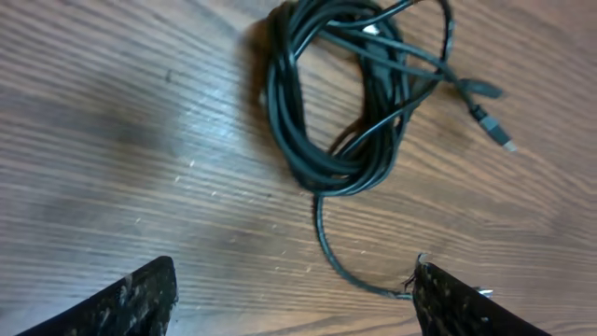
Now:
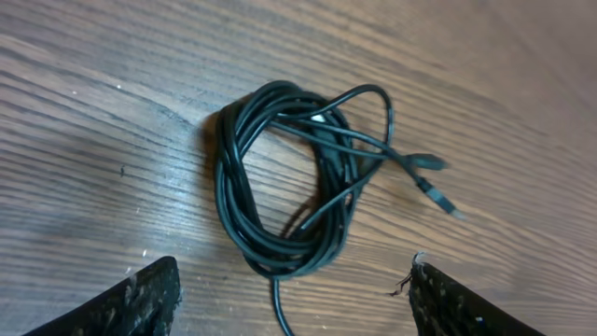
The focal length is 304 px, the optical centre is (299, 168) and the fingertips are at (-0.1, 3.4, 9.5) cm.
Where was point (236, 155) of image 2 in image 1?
[290, 58]
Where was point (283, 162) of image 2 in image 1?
[329, 81]
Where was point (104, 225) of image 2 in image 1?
[153, 132]
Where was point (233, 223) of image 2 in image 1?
[283, 133]
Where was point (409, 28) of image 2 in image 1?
out of view
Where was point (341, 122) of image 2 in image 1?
[396, 36]
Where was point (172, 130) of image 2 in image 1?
[216, 36]
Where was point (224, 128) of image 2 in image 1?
[277, 27]
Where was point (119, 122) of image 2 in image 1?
[163, 23]
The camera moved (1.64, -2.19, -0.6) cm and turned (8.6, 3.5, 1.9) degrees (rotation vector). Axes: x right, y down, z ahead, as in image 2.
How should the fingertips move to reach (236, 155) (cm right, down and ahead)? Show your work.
Same point in image 1: (290, 58)
Lens distortion: small
With the camera's turn undone = (290, 58) rotated by (-8.6, -3.5, -1.9) degrees = (269, 108)
Disparity in y = 108 − 155 = -47 px
Pixels from centre = 108 − 168 = -60 px
Depth = (focal length × move down − pixels from centre × move ahead) ÷ disparity = (304 × (-2.19) − (-60) × (-0.6)) ÷ (-47) = (-665.76 − 36) ÷ (-47) = -701.76 ÷ (-47) = 14.9 cm
Right of the camera = (x − centre x) × depth ÷ focal length = (236 − 299) × 14.9 ÷ 304 = -3.1 cm
Down from the camera = (y − centre y) × depth ÷ focal length = (155 − 168) × 14.9 ÷ 304 = -0.6 cm
Offset = (right, down, depth) − fingertips = (-3.1, -0.6, 14.9) − (-0.1, 3.4, 9.5) = (-3.0, -4.0, 5.4) cm
Between the fingers? no
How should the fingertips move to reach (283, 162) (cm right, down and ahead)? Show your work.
Same point in image 1: (329, 81)
Lens distortion: small
With the camera's turn undone = (329, 81) rotated by (-8.6, -3.5, -1.9) degrees = (308, 128)
Disparity in y = 128 − 162 = -34 px
Pixels from centre = 128 − 168 = -40 px
Depth = (focal length × move down − pixels from centre × move ahead) ÷ disparity = (304 × (-2.19) − (-40) × (-0.6)) ÷ (-34) = (-665.76 − 24) ÷ (-34) = -689.76 ÷ (-34) = 20.3 cm
Right of the camera = (x − centre x) × depth ÷ focal length = (283 − 299) × 20.3 ÷ 304 = -1.1 cm
Down from the camera = (y − centre y) × depth ÷ focal length = (162 − 168) × 20.3 ÷ 304 = -0.4 cm
Offset = (right, down, depth) − fingertips = (-1.1, -0.4, 20.3) − (-0.1, 3.4, 9.5) = (-1.0, -3.8, 10.8) cm
Between the fingers? no
